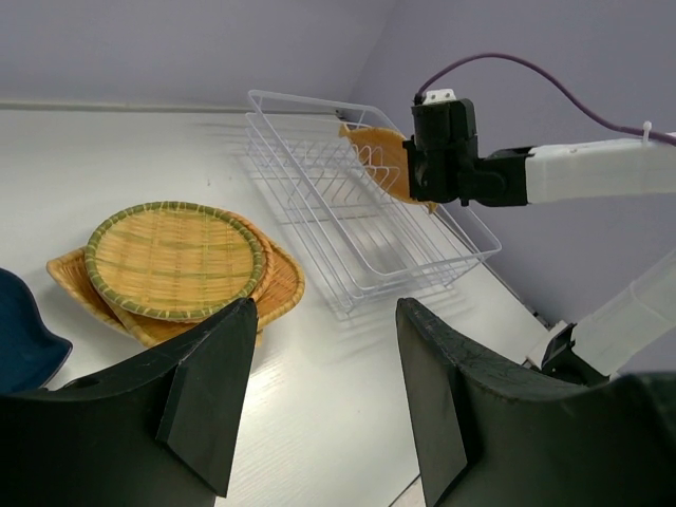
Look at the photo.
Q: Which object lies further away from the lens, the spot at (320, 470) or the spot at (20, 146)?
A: the spot at (20, 146)
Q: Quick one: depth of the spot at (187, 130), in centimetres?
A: 71.7 cm
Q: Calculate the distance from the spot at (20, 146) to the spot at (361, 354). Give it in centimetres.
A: 52.4 cm
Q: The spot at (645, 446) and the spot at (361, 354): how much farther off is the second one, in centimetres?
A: 51.5 cm
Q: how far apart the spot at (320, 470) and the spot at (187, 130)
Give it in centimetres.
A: 58.6 cm
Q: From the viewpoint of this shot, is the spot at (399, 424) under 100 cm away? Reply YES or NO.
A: YES
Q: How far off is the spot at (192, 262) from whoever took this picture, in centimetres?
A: 45.7 cm
